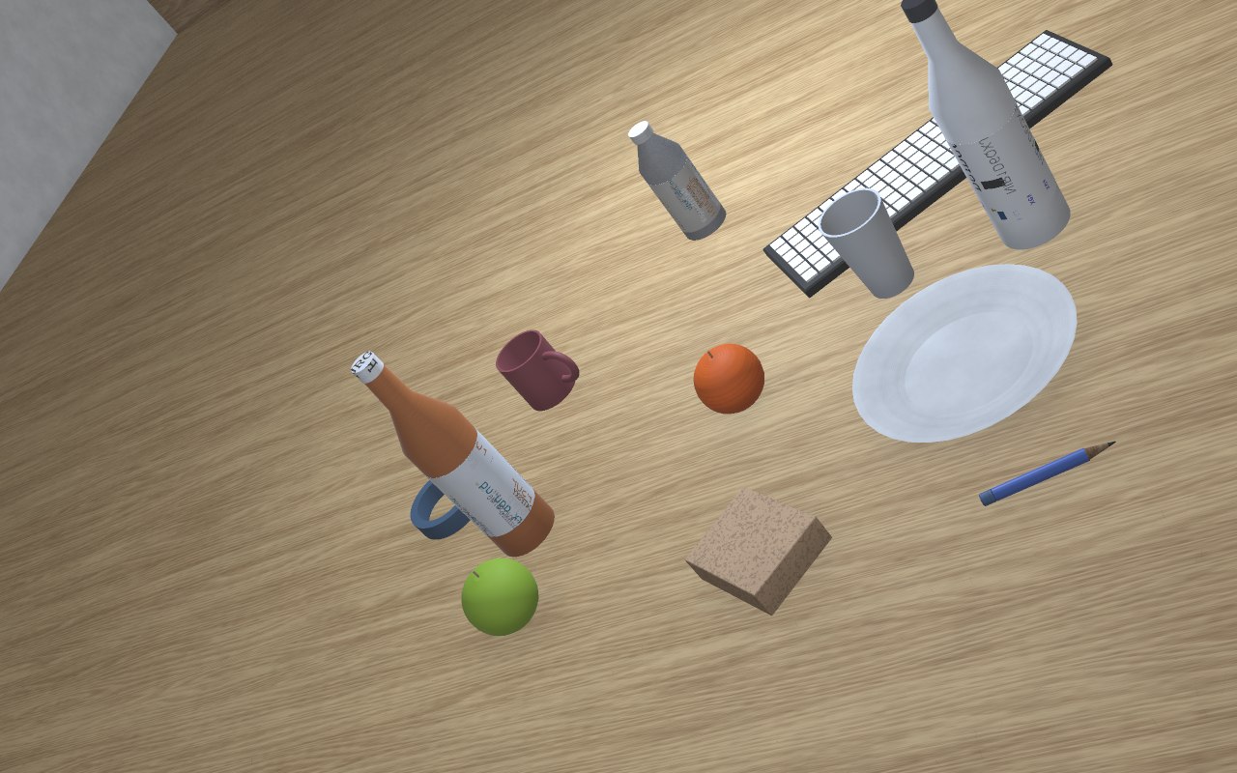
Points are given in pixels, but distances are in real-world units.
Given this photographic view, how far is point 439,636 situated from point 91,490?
111.0 cm

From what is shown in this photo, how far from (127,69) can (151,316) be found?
1.78 meters

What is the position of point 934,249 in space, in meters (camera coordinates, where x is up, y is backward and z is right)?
(0.152, -1.518, 0.352)

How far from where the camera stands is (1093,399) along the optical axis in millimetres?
1244

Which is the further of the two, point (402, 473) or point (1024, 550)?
point (402, 473)

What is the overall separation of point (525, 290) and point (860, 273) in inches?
25.26

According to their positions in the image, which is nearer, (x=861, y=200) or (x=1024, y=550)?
(x=1024, y=550)

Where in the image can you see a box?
[759,550]

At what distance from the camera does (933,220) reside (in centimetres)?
155.6

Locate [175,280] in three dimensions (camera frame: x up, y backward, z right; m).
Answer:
(0.224, -2.888, -0.937)

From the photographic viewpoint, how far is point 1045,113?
1.56 meters

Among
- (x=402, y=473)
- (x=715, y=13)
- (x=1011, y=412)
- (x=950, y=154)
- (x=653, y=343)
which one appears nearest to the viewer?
(x=1011, y=412)

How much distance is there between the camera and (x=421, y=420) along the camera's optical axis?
4.784 feet

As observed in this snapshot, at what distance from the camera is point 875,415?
53.76 inches

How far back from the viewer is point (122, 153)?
3.88 metres

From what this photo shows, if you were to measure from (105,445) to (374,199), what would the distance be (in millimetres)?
666

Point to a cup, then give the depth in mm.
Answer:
(868,242), 1448 mm

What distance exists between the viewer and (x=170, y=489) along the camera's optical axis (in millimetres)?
2216

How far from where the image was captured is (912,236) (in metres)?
1.56
